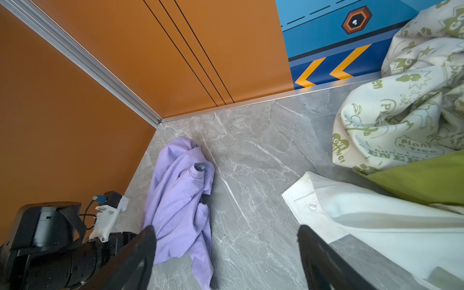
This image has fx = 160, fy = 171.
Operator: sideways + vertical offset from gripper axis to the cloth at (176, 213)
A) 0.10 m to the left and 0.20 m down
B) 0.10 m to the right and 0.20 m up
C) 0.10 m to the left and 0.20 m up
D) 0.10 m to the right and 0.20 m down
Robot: A
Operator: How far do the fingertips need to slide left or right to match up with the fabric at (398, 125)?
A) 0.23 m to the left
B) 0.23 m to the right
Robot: B
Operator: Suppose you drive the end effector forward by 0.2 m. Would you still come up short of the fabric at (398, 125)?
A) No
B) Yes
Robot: A
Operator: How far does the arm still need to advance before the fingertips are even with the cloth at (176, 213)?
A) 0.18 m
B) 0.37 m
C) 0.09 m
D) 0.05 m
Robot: A
